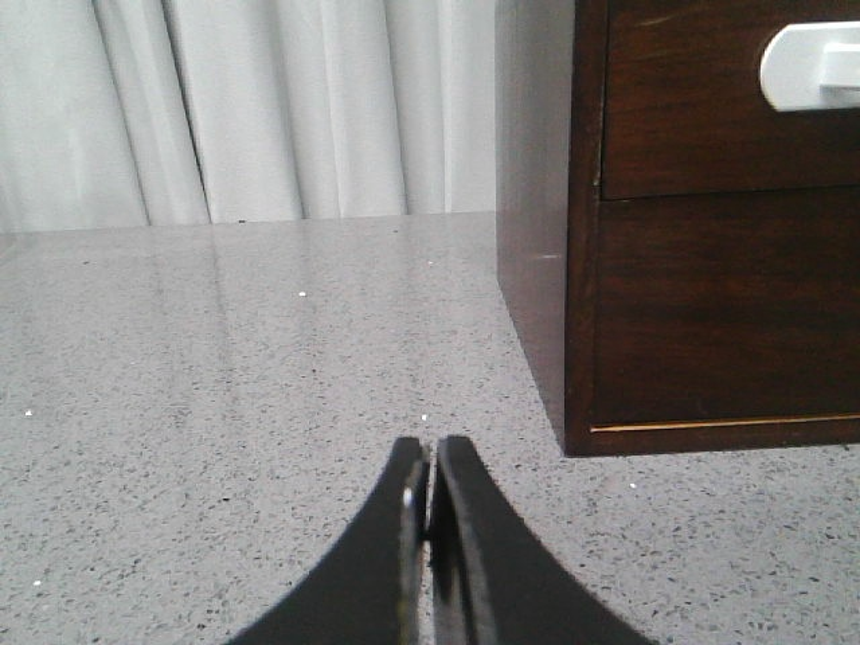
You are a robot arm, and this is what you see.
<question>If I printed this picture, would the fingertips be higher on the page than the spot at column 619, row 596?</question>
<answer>Yes.</answer>
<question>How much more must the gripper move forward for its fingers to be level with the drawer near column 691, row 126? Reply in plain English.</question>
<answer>The fingertips would draw even with the drawer near column 691, row 126 after a forward move of 160 mm.</answer>
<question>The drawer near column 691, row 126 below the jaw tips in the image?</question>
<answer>No.</answer>
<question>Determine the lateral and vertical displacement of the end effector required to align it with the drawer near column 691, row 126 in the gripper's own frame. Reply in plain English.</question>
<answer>To point right at the drawer near column 691, row 126, I need to shift 101 mm to the right and 43 mm up.</answer>
